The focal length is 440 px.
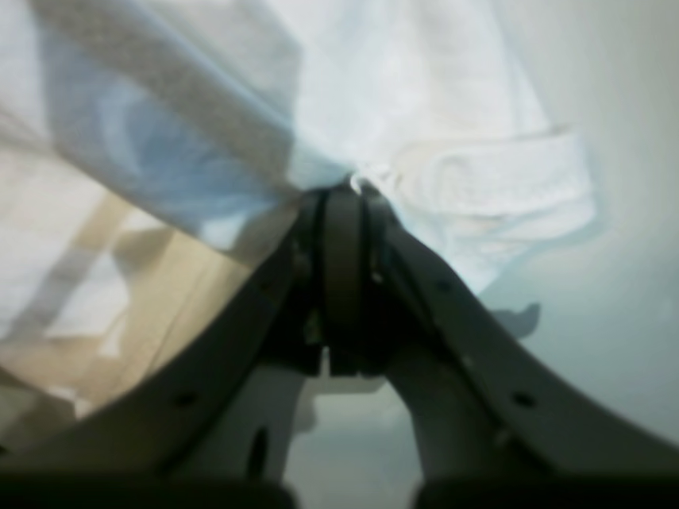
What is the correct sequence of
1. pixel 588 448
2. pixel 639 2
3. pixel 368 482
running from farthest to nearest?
pixel 368 482 → pixel 639 2 → pixel 588 448

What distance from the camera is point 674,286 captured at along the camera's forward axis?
122 millimetres

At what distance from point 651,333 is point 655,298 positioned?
0.56 inches

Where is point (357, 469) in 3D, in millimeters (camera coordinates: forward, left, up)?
(161, -7, -79)

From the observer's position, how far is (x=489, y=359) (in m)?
0.063

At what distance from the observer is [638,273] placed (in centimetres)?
12.0

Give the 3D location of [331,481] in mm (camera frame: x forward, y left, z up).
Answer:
(165, 2, -85)

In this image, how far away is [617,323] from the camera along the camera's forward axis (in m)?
0.130

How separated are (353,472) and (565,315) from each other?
95 millimetres

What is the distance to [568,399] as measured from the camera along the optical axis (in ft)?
0.184

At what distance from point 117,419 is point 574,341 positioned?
0.128 meters

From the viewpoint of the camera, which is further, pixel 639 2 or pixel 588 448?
pixel 639 2

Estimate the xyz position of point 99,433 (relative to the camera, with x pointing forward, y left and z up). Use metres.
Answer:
(0.054, 0.028, -0.021)

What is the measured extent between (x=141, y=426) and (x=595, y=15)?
11.5 cm

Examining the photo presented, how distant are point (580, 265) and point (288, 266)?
85 mm

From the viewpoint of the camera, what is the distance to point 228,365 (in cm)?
6.6

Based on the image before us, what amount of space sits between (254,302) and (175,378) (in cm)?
2.1

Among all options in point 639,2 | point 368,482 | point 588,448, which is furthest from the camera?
point 368,482

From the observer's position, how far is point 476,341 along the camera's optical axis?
0.067 metres

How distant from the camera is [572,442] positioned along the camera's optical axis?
1.91 inches

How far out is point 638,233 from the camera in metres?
0.114
